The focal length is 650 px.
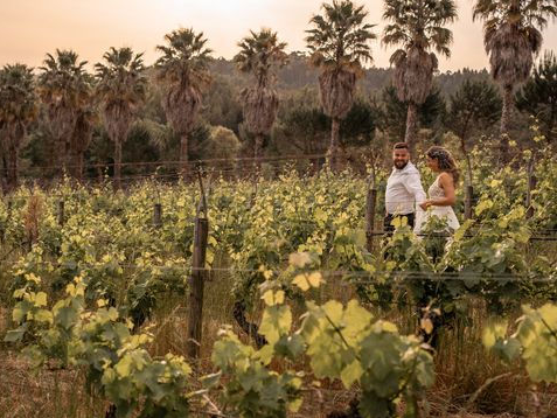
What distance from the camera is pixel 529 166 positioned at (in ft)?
40.3

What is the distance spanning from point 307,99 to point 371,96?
352 inches

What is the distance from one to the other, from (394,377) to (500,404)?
8.89 ft

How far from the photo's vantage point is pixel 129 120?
33831mm

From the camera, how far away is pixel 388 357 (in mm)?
2493

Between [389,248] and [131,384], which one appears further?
[389,248]

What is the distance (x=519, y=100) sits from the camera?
115 ft

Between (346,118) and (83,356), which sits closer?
(83,356)

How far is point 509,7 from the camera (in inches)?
988

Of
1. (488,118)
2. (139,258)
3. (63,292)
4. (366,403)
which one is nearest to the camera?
(366,403)

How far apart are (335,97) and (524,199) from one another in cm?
1881

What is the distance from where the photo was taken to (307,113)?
4339 cm

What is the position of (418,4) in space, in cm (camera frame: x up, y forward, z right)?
(874, 2747, 598)

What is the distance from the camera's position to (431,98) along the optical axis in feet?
127

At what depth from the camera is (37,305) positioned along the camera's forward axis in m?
3.92

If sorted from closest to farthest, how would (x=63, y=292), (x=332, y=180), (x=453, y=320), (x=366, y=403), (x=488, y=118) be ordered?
(x=366, y=403) < (x=453, y=320) < (x=63, y=292) < (x=332, y=180) < (x=488, y=118)

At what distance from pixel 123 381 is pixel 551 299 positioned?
3.54 meters

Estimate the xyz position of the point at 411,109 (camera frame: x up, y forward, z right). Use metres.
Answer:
(4.41, 28.56, 5.88)

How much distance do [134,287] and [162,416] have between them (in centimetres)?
336

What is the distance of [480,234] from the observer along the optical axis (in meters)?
4.98

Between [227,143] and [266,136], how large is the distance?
3.32 metres

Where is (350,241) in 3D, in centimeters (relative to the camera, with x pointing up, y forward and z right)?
(-24, 495, 55)

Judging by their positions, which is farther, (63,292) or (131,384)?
(63,292)
